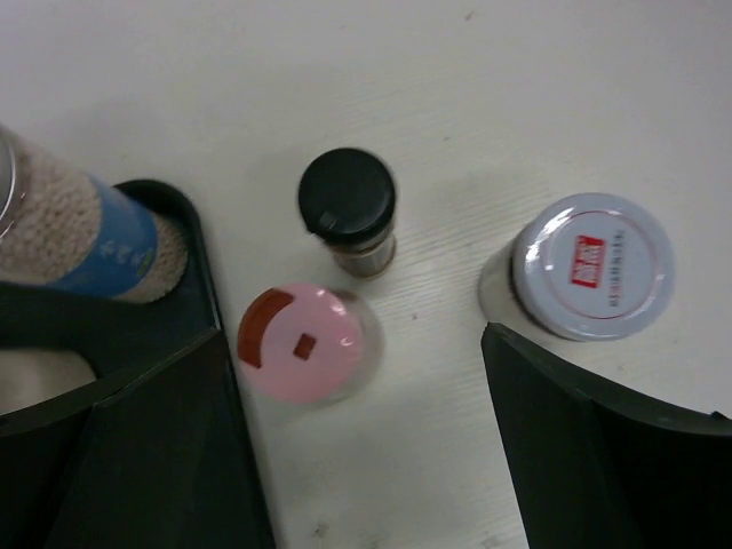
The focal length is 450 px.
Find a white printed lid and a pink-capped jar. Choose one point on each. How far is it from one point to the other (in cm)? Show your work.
White printed lid: pixel (593, 260), depth ≈ 18.1 cm
Pink-capped jar: pixel (309, 342), depth ≈ 17.1 cm
Gap in the image plane ≈ 11.8 cm
Depth gap = 18.1 - 17.1 = 1.0 cm
Distance = sqrt(gap in the image plane^2 + depth gap^2) = sqrt(11.8^2 + 1.0^2) = 11.8 cm
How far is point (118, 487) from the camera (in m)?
0.086
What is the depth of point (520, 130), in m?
0.291
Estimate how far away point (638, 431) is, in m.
0.063
